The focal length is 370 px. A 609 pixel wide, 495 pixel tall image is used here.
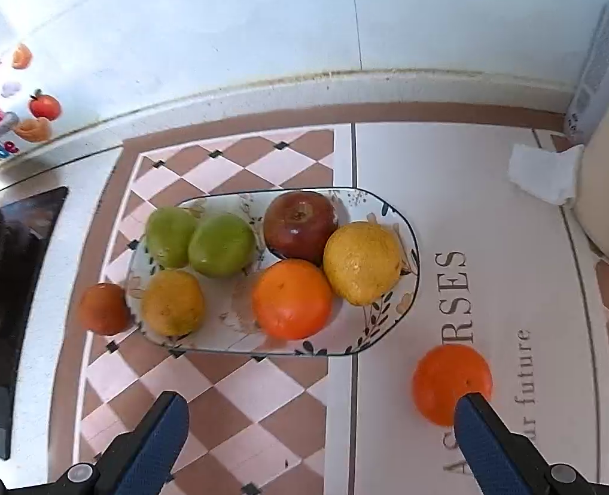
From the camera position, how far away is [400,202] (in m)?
0.359

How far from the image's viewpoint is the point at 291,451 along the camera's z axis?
26.6 cm

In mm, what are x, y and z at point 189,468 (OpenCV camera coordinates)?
(-104, 190, 271)

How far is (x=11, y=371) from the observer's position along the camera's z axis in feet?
1.148

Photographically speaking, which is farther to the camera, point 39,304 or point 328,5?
point 39,304

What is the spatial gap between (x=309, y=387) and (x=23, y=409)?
366mm

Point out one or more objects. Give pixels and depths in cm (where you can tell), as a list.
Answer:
- grey spray can (607, 61)
- crumpled tissue (540, 173): 33.7 cm
- lemon (361, 263): 26.5 cm
- dark orange fruit (102, 308): 31.3 cm
- dark red apple (301, 224): 29.2 cm
- yellow citrus (171, 303): 28.8 cm

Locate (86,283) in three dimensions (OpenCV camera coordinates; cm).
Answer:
(-26.3, 3.5, 38.8)

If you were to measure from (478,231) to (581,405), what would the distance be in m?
0.192

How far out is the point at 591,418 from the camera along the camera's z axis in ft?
0.734

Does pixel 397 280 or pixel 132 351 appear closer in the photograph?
pixel 397 280

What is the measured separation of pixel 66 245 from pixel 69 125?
0.195 meters

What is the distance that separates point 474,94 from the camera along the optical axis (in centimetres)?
39.6

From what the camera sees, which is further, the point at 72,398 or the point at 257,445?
the point at 72,398

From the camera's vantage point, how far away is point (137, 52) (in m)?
0.371

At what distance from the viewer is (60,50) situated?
1.125 ft

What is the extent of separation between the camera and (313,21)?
0.345 metres

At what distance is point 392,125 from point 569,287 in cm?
26.4
